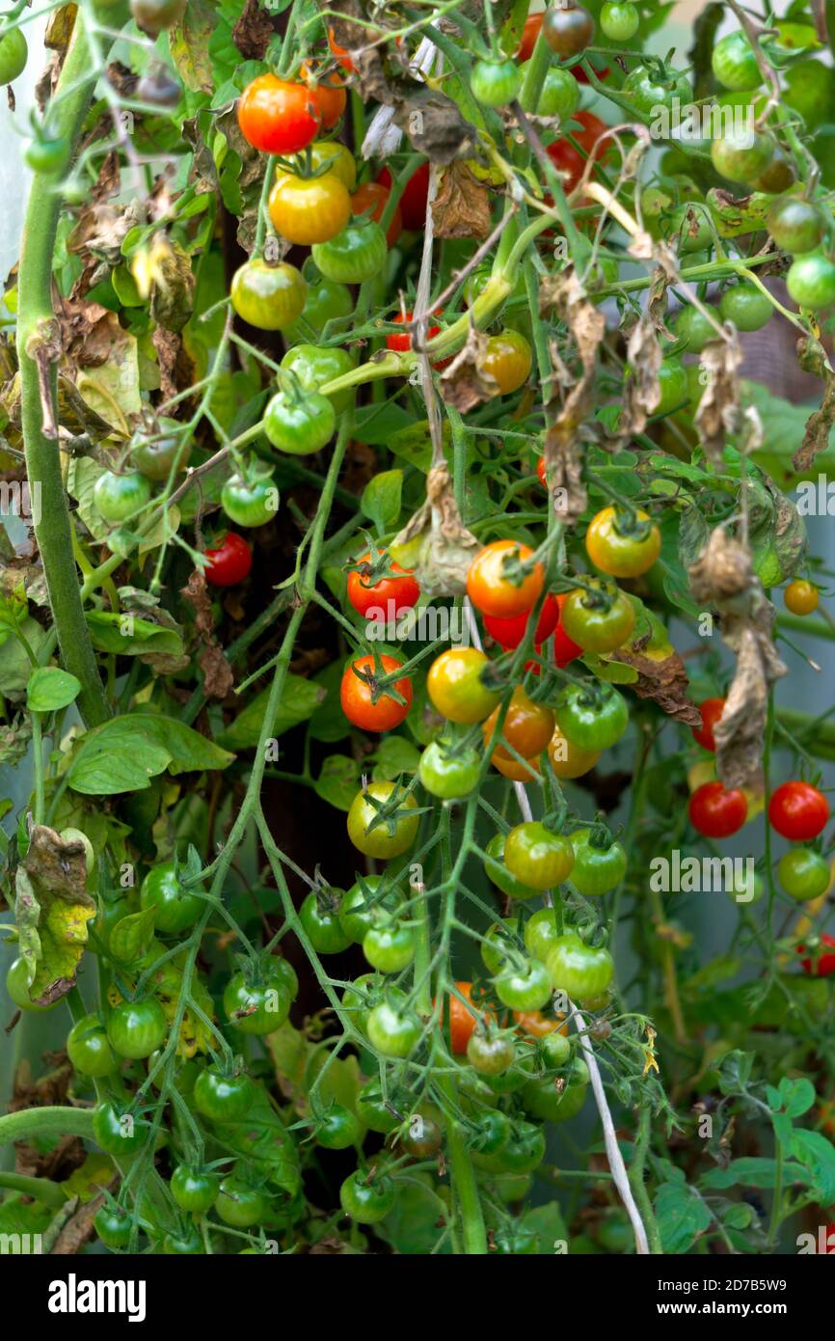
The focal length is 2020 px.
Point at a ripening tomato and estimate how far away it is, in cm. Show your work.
Location: (278, 116)
Edges: (241, 95), (315, 136)
Size in the image = √((315 - 241)² + (136 - 95)²) = 85 px
Physical size ≈ 2.7 cm
Depth = focal length · physical size / size in the image = 2020 · 2.7 / 85 = 64.2 cm
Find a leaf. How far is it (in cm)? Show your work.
Location: (138, 753)
Edges: (68, 766), (230, 753)
Size in the image = √((230 - 68)² + (766 - 753)²) = 163 px
Physical size ≈ 6.3 cm
Depth = focal length · physical size / size in the image = 2020 · 6.3 / 163 = 78.1 cm
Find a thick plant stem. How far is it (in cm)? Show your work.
Location: (34, 398)
Edges: (76, 17), (88, 721)
Size in the image = √((88 - 76)² + (721 - 17)²) = 704 px
Physical size ≈ 25.2 cm
Depth = focal length · physical size / size in the image = 2020 · 25.2 / 704 = 72.3 cm
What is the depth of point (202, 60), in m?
0.782
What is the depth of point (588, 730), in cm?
65.3
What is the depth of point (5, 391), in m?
0.794
